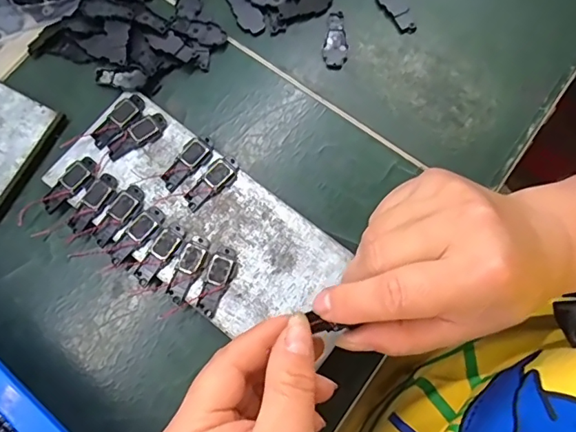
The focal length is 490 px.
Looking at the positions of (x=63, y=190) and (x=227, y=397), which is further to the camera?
(x=63, y=190)

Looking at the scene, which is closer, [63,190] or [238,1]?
[63,190]

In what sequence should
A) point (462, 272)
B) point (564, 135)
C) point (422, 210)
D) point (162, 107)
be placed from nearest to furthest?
point (462, 272), point (422, 210), point (162, 107), point (564, 135)

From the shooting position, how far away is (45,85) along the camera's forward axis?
1.051 feet

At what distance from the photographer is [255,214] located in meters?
0.286

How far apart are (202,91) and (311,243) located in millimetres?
123

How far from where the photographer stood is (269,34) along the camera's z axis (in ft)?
1.060

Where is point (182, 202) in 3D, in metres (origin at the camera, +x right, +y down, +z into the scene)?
(-0.063, -0.008, 0.288)

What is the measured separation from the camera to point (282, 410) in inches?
7.69

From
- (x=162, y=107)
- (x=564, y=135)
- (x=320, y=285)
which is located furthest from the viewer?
(x=564, y=135)

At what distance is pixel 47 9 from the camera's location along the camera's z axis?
320mm

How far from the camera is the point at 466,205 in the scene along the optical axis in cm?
20.4

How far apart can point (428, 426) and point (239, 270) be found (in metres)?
0.147

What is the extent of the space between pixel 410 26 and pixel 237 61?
0.379 ft

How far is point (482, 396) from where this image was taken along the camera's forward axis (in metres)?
0.263

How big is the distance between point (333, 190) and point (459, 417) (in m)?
0.146

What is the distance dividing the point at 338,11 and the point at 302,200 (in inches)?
5.21

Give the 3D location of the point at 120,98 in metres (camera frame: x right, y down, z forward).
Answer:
(-0.105, -0.074, 0.305)

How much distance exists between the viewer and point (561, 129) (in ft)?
2.574

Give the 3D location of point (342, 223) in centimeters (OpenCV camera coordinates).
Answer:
(3.3, 0.5, 29.0)

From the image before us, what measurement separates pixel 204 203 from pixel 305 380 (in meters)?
0.127

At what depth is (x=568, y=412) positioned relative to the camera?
0.712ft
